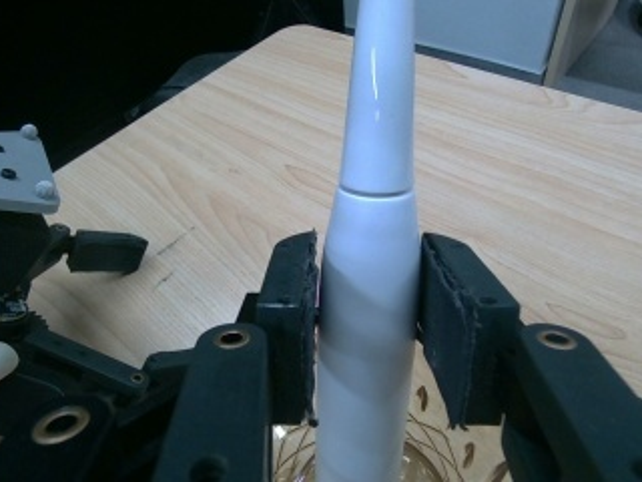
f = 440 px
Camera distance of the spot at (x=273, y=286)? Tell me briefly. From the viewpoint of this photo, the spot at (x=273, y=286) is 80 millimeters away.
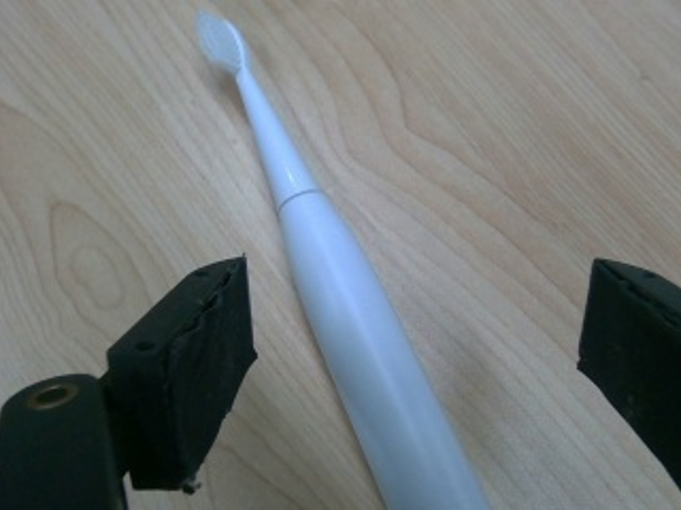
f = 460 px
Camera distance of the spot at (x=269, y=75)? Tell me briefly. From the viewpoint of this photo, the spot at (x=269, y=75) is 184 millimeters away.
